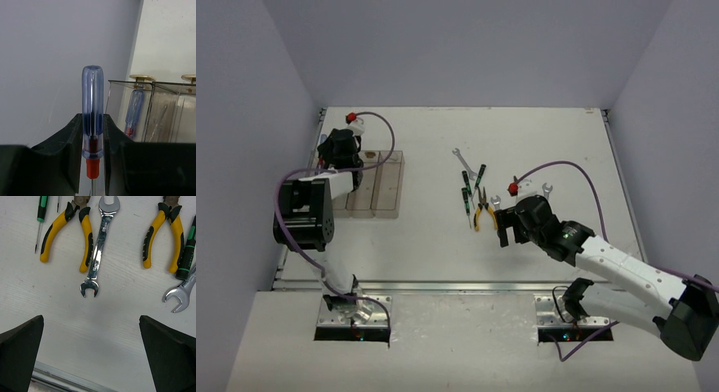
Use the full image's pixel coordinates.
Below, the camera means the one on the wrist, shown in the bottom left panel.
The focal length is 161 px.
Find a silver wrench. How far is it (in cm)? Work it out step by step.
Position in the image: (97, 245)
Endpoints: (91, 288), (109, 204)
Apparent size = √((109 − 91)² + (288 − 204)²) = 86 px
Real size ≈ 12.8 cm
Distance from the camera = focal length × real size / apparent size = 161 × 12.8 / 86 = 24.0 cm
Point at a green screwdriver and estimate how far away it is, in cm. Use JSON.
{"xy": [189, 249], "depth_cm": 22.8}
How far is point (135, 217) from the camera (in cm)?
24.1
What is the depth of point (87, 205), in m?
0.242
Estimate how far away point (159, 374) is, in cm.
10.5
